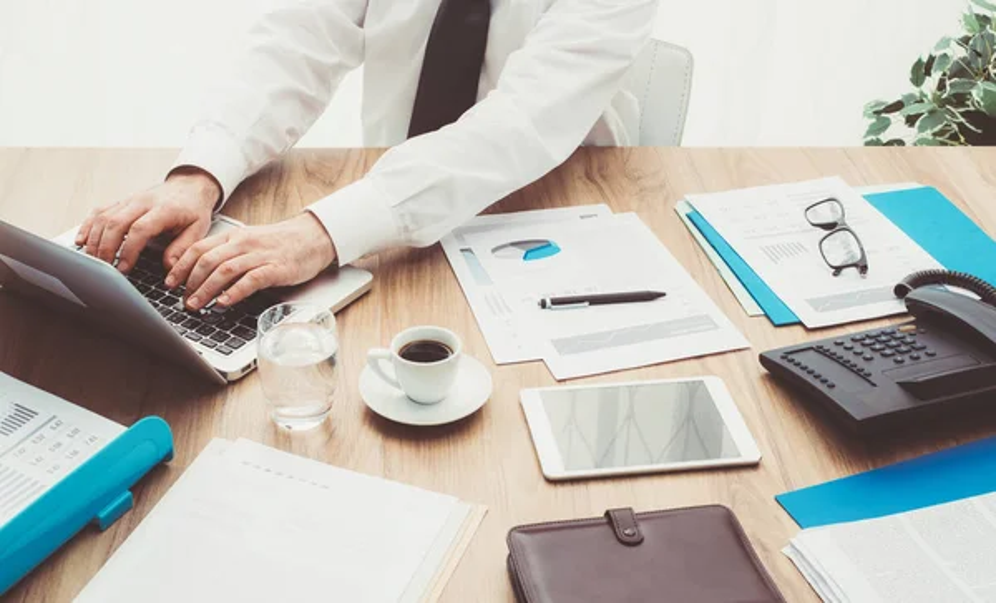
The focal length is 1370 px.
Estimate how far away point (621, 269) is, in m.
1.519
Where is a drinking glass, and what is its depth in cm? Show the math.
Location: (297, 364)
Opposite edges: (296, 304), (301, 429)
Apparent size = sqrt((301 - 296)**2 + (429 - 304)**2) = 125 px
Real size ~ 11.7 cm
Distance = focal length * real size / apparent size = 1370 * 11.7 / 125 = 128.2 cm
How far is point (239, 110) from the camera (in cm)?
168.4
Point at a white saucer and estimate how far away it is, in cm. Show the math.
Location: (430, 412)
Opposite edges: (364, 401), (490, 391)
Apparent size = sqrt((490 - 364)**2 + (401 - 391)**2) = 126 px
Real size ~ 12.0 cm
Distance = focal length * real size / apparent size = 1370 * 12.0 / 126 = 130.5 cm
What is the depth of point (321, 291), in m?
1.460
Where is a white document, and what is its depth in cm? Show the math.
Location: (595, 274)
Opposite edges: (468, 245), (747, 344)
Apparent size = sqrt((747 - 468)**2 + (344 - 245)**2) = 296 px
Real size ~ 31.5 cm
Distance = focal length * real size / apparent size = 1370 * 31.5 / 296 = 145.8 cm
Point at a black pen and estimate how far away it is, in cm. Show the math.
Location: (600, 299)
Opposite edges: (540, 304), (666, 294)
Apparent size = sqrt((666 - 540)**2 + (304 - 294)**2) = 126 px
Real size ~ 13.4 cm
Distance = focal length * real size / apparent size = 1370 * 13.4 / 126 = 145.7 cm
